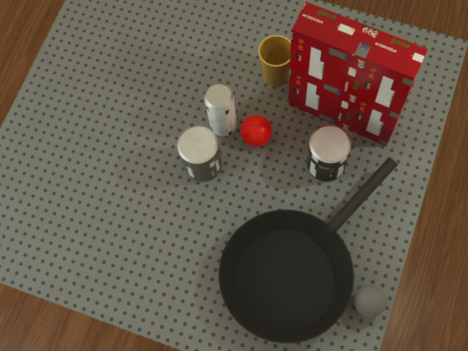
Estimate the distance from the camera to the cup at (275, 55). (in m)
1.37 meters
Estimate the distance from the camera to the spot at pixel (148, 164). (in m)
1.35 meters
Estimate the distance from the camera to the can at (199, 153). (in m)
1.24 meters
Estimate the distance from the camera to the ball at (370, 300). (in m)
1.19 meters
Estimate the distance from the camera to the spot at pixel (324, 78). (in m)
1.21 meters
